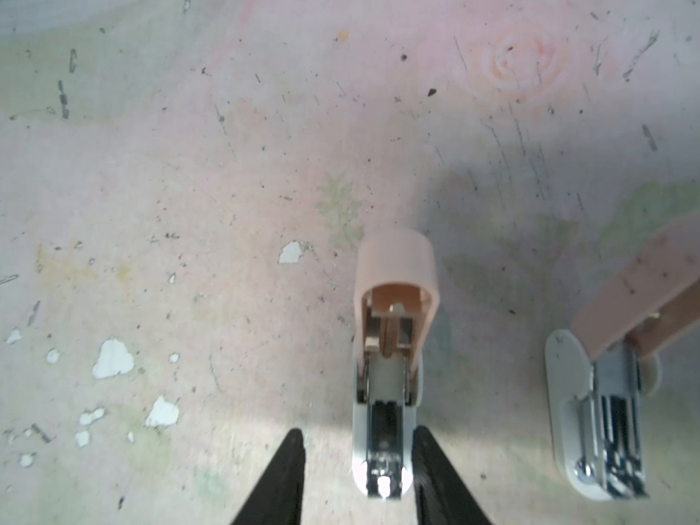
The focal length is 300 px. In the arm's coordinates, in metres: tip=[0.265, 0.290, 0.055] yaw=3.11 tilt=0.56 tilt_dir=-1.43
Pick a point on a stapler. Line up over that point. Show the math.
Stapler: at (698, 267)
Where the gripper would land: (358, 410)
Gap right in the picture ≈ 0.088 m
Gap up in the picture ≈ 0.050 m
Picture right, in the arm's axes = (cos(yaw), sin(yaw)) = (cos(3.11), sin(3.11)) = (-1.000, 0.032)
Picture up, in the arm's axes = (-sin(yaw), cos(yaw)) = (-0.032, -1.000)
Move = gap right × picture right + gap up × picture up = 0.088 × (-1.000, 0.032) + 0.050 × (-0.032, -1.000) = (-0.090, -0.047) m
Goal = tip + move = (0.265, 0.290) + (-0.090, -0.047) = (0.175, 0.243) m
Length of the move = √((-0.090)² + (-0.047)²) = 0.102 m
Already lined up (within 0.02 m)? 0.102 ≥ 0.02, so no
